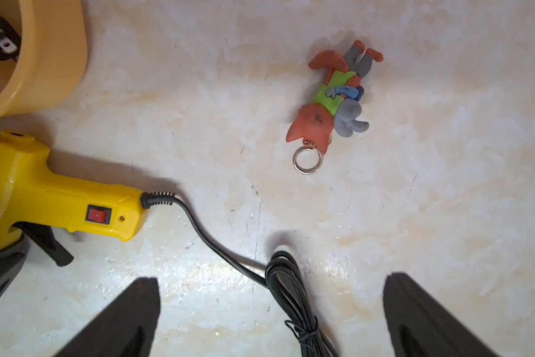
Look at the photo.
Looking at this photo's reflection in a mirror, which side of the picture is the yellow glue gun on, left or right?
right
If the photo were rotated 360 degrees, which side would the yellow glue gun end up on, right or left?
left
